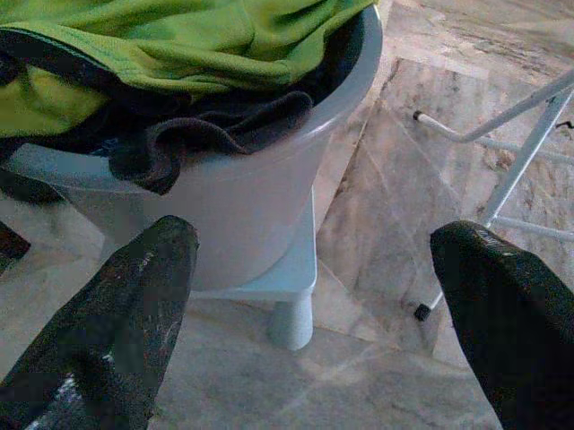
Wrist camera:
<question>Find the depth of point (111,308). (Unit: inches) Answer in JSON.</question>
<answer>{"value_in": 2.4}</answer>
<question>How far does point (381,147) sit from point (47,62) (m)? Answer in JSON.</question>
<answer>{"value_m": 0.881}</answer>
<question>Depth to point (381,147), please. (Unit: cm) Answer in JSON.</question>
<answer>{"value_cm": 96.7}</answer>
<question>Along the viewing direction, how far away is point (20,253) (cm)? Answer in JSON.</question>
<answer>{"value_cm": 74.6}</answer>
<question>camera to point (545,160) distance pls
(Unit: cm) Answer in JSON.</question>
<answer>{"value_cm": 97.4}</answer>
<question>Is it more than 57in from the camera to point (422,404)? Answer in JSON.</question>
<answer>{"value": false}</answer>
